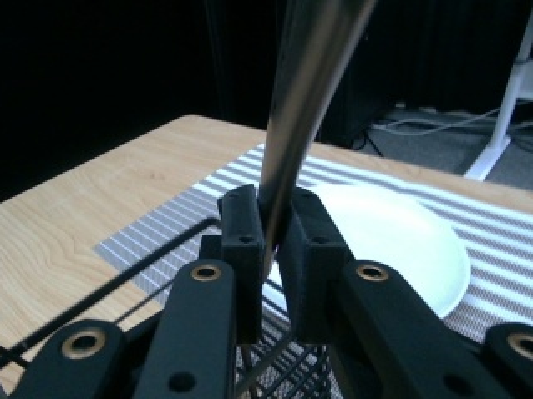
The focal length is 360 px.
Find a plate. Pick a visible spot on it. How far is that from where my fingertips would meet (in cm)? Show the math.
Where the fingertips would meet: pixel (260, 221), depth ≈ 11.2 cm
Plate: pixel (395, 234), depth ≈ 35.2 cm
Forward = object depth - fingertip depth = 35.2 - 11.2 = 24.0 cm
Right of the fingertips ≈ 15.0 cm
Down from the fingertips ≈ 2.7 cm
Total distance = √(forward² + right² + down²) = √(24.0² + 15.0² + 2.7²) = 28.4 cm
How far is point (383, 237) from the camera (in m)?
0.352
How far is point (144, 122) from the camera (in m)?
1.371
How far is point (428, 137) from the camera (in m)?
1.797
